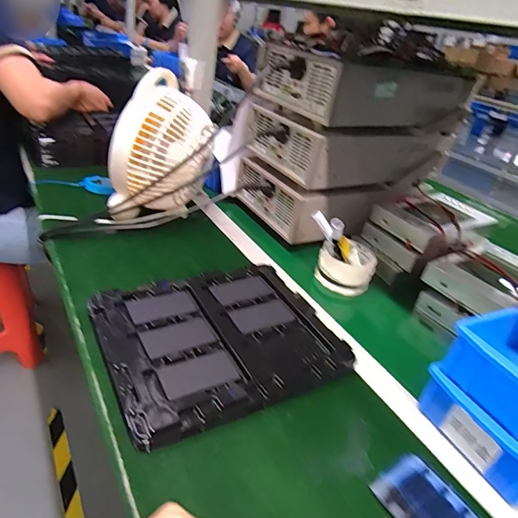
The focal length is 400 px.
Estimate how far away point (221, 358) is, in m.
0.483
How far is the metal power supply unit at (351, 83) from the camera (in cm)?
72.0
